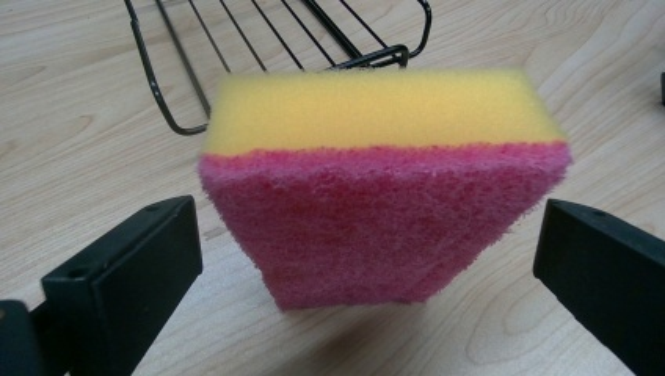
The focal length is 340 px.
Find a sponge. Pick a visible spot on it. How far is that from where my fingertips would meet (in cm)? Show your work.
Where the fingertips would meet: at (361, 210), depth ≈ 11.4 cm
Sponge: at (385, 196), depth ≈ 6.6 cm
Ahead = object depth − fingertip depth = 6.6 − 11.4 = -4.8 cm
Right of the fingertips ≈ 0.0 cm
Down from the fingertips ≈ -0.6 cm
Straight-line distance = √(ahead² + right² + down²) = √((-4.8)² + 0.0² + (-0.6)²) = 4.8 cm
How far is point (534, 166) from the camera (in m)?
0.062
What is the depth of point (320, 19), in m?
0.261
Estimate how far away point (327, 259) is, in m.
0.095
